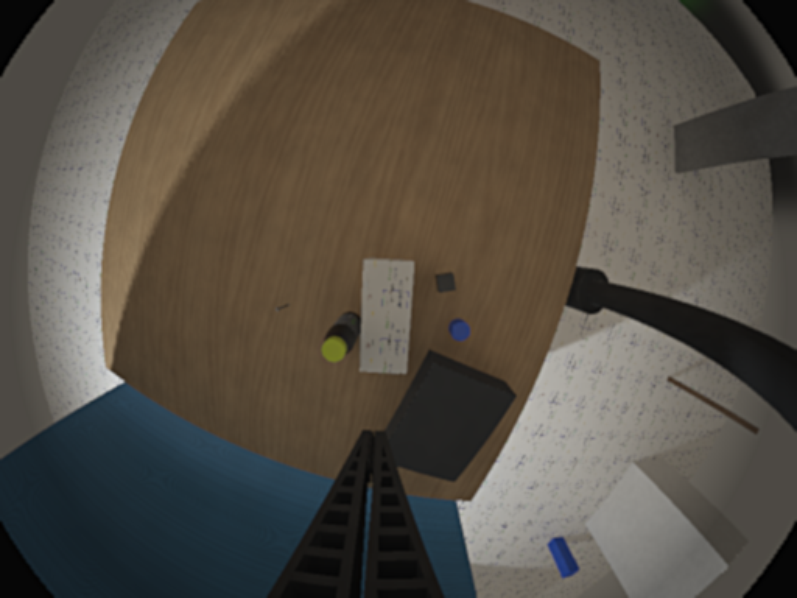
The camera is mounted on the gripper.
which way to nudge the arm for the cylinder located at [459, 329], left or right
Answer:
Right
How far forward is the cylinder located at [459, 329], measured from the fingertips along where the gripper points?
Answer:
31.6 cm
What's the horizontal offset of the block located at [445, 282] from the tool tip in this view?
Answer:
9.5 cm to the right
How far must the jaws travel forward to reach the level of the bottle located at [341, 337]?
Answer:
23.1 cm
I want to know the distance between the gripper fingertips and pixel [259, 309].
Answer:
42.1 cm
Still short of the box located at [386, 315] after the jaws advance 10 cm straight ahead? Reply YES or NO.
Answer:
YES
